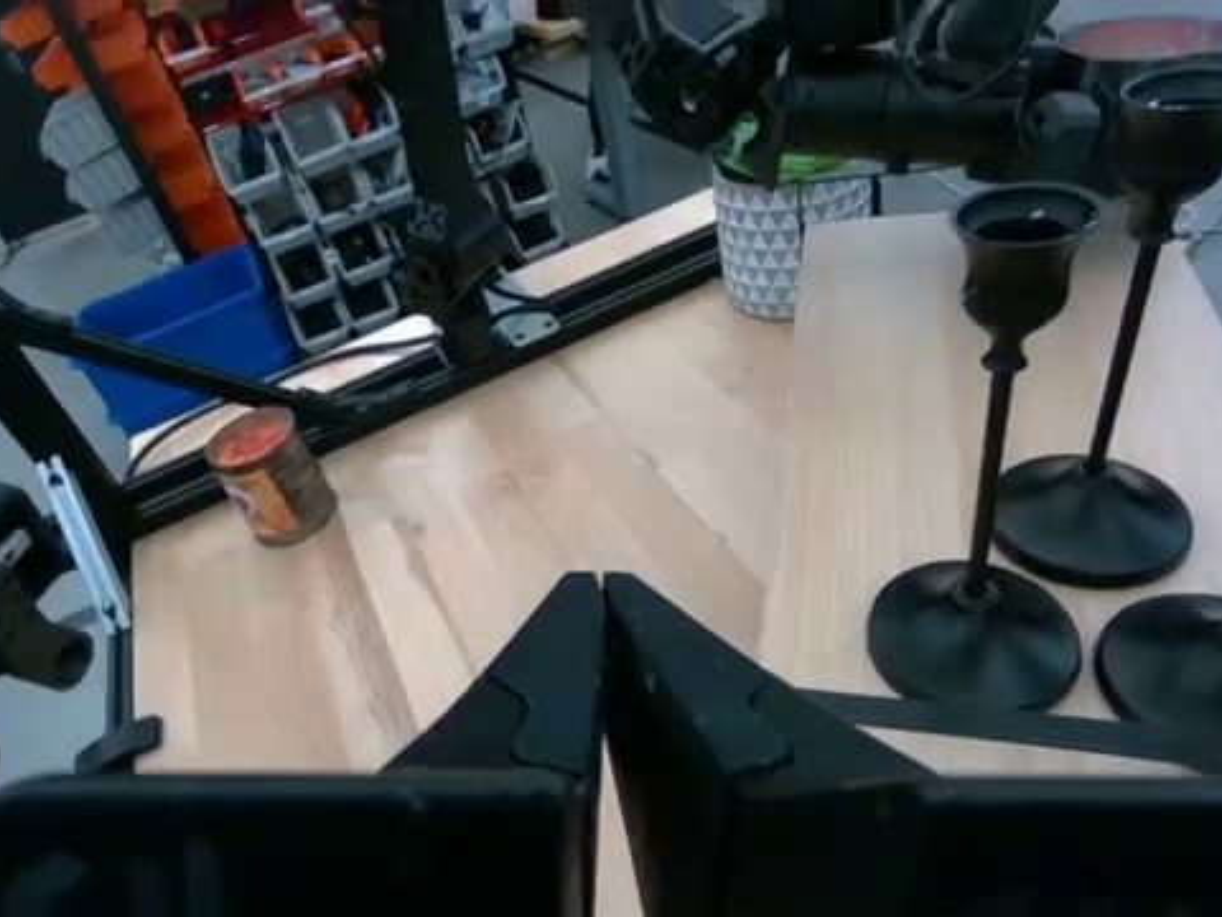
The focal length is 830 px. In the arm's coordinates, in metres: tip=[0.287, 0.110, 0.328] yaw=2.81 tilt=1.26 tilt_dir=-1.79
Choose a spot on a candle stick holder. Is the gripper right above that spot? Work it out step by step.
Candle stick holder: pixel (1095, 523)
Where the gripper would land: below the image
Offset right in the image ≈ 0.157 m
Offset up in the image ≈ 0.152 m
Image right, in the arm's axes = (cos(yaw), sin(yaw)) = (cos(2.81), sin(2.81)) = (-0.946, 0.326)
Image up, in the arm's axes = (-sin(yaw), cos(yaw)) = (-0.326, -0.946)
Move = offset right * image right + offset up * image up = 0.157 * (-0.946, 0.326) + 0.152 * (-0.326, -0.946) = (-0.198, -0.093) m
Target = tip + move = (0.287, 0.110) + (-0.198, -0.093) = (0.089, 0.017) m
Length of the move = sqrt((-0.198)^2 + (-0.093)^2) = 0.219 m
Lined up (within 0.02 m)? 0.219 >= 0.02, so no
